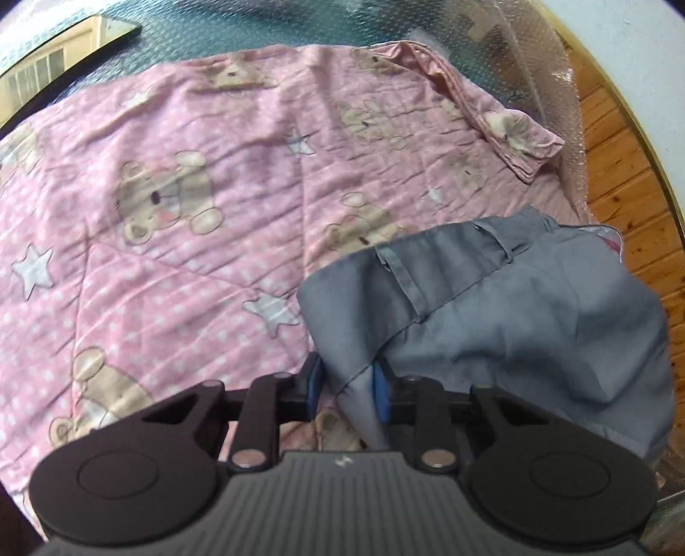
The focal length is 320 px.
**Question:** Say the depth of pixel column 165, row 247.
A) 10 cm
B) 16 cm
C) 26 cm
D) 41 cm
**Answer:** B) 16 cm

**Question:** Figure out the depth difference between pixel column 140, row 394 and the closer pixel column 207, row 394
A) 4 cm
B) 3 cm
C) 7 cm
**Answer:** A) 4 cm

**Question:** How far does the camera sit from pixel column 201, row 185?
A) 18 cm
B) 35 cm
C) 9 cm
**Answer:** A) 18 cm

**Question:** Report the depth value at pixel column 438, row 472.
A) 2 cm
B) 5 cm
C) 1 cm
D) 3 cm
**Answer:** B) 5 cm

